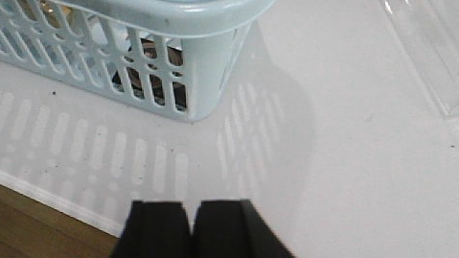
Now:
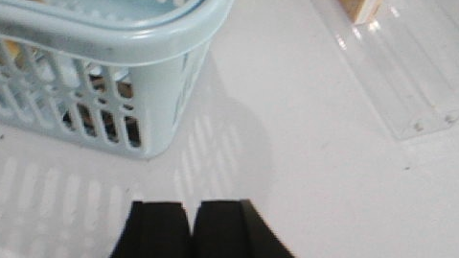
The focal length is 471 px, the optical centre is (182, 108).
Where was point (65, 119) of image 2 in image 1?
[115, 80]
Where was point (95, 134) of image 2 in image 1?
[143, 96]
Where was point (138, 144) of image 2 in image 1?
[184, 108]
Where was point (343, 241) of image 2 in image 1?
[377, 213]
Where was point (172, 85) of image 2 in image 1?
[220, 55]
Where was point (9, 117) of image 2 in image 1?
[60, 75]
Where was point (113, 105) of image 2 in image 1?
[162, 71]
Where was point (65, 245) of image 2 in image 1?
[111, 198]
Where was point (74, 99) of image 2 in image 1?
[125, 62]
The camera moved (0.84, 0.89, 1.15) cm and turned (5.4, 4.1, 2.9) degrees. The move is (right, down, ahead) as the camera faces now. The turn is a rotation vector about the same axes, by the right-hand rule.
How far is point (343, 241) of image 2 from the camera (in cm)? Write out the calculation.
Match in image 1: (377, 213)
Lens distortion: small
Without the rotation = (377, 213) rotated by (-5.4, -4.1, -2.9) degrees = (349, 248)
Disparity in y = 248 − 241 = 7 px, too small to triangulate
Depth by eye ≈ 37.4 cm
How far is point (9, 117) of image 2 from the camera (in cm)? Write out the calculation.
Match in image 1: (60, 75)
Lens distortion: small
Without the rotation = (60, 75) rotated by (-5.4, -4.1, -2.9) degrees = (23, 126)
Disparity in x = 23 − 9 = 14 px
Pixels from centre = 23 − 182 = -159 px
Depth = (focal length × move right − pixels from centre × move ahead) ÷ disparity = (471 × 0.84 − (-159) × 1.15) ÷ 14 = (395.64 − (-182.85)) ÷ 14 = 578.49 ÷ 14 = 41.3 cm
